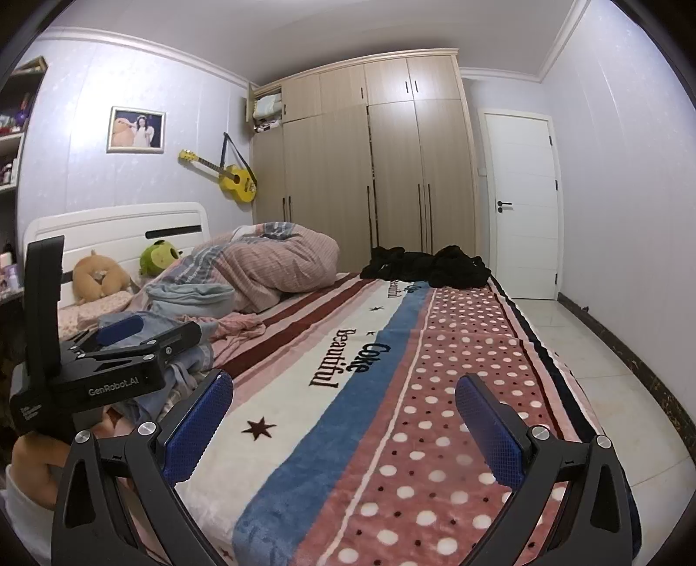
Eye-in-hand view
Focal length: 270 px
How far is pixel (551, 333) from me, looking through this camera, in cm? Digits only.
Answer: 159
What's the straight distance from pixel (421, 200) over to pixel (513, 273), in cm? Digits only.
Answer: 134
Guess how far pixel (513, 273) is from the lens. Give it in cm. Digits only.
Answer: 242
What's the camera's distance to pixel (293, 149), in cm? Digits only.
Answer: 227
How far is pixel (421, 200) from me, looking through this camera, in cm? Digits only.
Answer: 204
